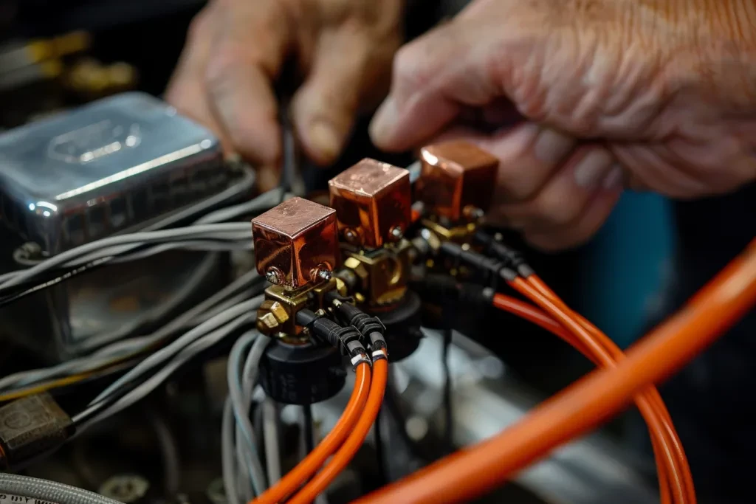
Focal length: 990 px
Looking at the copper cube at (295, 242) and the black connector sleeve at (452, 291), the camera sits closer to the copper cube.
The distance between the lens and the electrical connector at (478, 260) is 14 inches.
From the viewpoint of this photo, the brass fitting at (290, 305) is 13 inches away.
